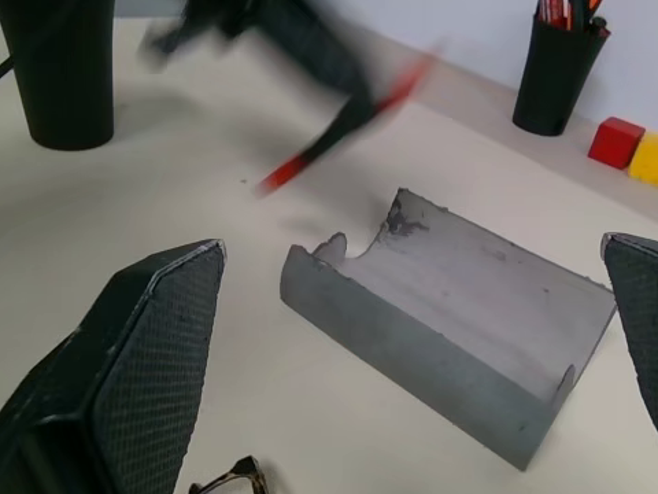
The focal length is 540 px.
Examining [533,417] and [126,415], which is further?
[533,417]

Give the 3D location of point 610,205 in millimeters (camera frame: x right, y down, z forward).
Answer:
(256, -38, 477)

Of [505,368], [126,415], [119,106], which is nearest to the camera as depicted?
[126,415]

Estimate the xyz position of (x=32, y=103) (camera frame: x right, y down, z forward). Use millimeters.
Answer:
(-215, -104, 399)

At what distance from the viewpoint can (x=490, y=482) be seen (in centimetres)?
23.5

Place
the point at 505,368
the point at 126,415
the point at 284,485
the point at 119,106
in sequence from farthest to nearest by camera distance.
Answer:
the point at 119,106 > the point at 505,368 > the point at 284,485 > the point at 126,415

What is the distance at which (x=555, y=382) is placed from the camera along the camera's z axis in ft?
0.938

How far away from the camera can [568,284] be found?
301mm

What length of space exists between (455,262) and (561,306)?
2.66 inches

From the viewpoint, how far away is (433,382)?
259 millimetres

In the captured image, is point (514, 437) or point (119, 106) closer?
point (514, 437)

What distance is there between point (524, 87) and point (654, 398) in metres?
0.577

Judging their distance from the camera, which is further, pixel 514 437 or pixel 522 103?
pixel 522 103

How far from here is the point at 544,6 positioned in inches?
21.26

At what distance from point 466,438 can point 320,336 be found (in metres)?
0.091

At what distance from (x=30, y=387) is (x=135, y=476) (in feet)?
0.053

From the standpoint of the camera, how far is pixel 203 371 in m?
0.092

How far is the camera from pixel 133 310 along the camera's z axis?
0.226 ft

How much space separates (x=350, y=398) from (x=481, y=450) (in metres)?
0.065

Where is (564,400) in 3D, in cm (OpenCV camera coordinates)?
(11.3, 7.3, 25.6)

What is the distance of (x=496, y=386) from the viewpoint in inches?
9.48

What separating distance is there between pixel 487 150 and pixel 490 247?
0.803 feet

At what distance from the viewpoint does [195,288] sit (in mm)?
88
